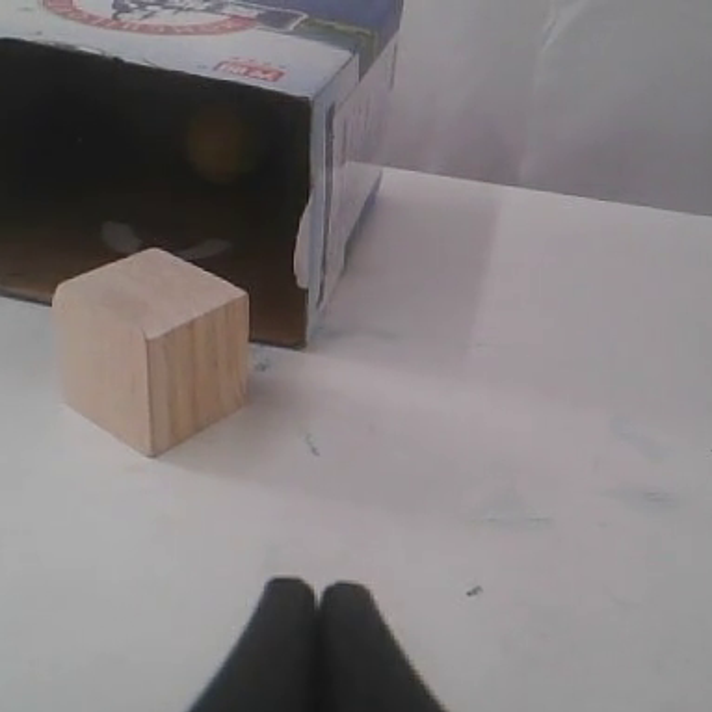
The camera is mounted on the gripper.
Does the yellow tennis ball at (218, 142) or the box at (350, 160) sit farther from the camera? The yellow tennis ball
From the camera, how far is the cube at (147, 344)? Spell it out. Fourteen inches
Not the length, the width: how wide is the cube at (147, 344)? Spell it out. Three inches
